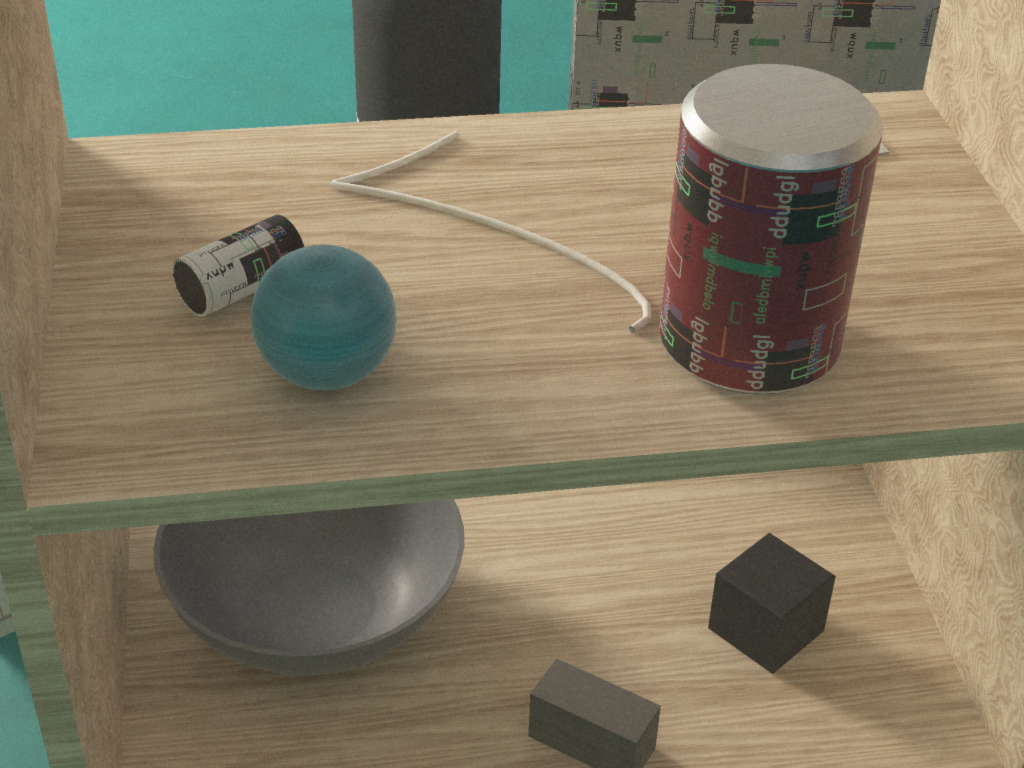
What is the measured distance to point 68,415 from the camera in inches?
24.61

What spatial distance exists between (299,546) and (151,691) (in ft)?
0.390

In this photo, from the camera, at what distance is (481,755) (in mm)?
802

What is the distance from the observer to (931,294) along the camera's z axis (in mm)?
699

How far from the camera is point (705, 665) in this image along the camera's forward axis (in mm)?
850

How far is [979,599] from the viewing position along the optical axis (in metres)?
0.817

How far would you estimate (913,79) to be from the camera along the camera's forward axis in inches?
35.27

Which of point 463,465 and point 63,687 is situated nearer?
point 463,465

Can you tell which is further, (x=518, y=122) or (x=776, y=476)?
(x=776, y=476)

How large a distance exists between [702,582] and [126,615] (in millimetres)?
311

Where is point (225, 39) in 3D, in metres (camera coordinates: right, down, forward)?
(-0.245, -0.295, 1.398)

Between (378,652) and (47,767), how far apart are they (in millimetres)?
175

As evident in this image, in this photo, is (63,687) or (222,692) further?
(222,692)

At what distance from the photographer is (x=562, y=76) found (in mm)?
1361

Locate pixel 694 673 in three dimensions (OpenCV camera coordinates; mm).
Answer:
(95, 150, 845)

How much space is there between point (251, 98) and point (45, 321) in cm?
68.9

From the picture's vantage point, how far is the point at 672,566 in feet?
2.967
